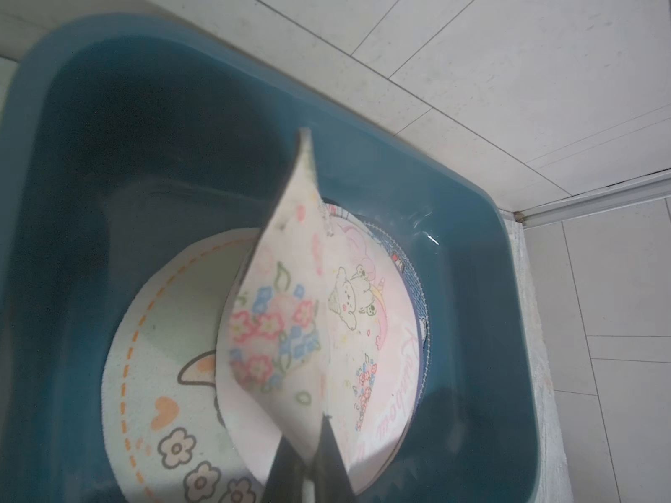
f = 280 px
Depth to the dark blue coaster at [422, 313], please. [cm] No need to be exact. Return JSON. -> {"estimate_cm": 29}
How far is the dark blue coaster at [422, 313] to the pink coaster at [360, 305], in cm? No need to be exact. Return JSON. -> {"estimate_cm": 11}
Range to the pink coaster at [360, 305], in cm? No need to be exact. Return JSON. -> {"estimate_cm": 21}
